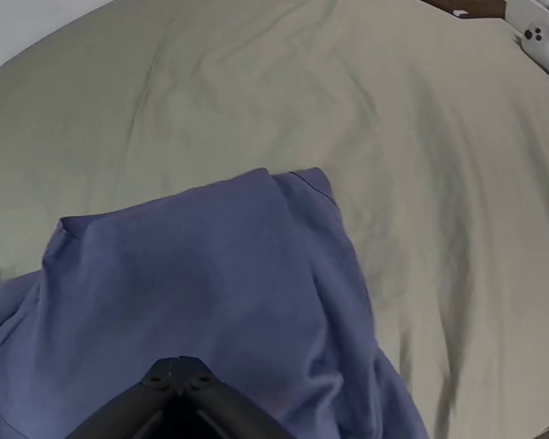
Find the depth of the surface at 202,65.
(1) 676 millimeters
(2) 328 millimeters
2
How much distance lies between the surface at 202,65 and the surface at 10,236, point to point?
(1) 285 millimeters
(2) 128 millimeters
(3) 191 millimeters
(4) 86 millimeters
1
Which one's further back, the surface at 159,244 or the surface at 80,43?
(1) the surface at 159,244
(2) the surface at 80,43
2
